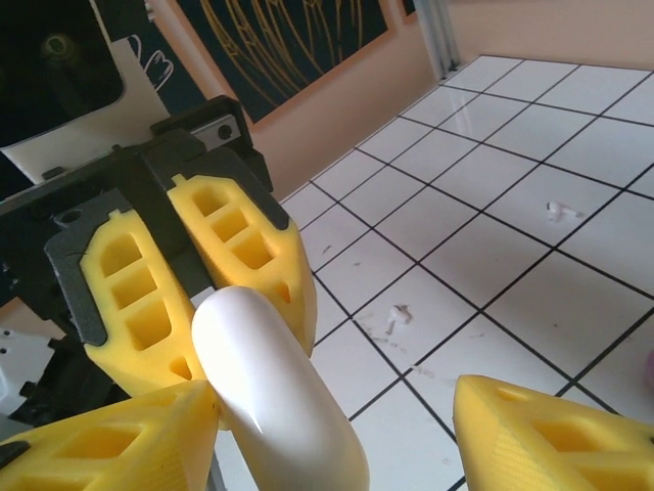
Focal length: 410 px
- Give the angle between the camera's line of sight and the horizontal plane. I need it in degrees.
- 38 degrees
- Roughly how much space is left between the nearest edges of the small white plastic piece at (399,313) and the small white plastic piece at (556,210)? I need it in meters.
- 0.179 m
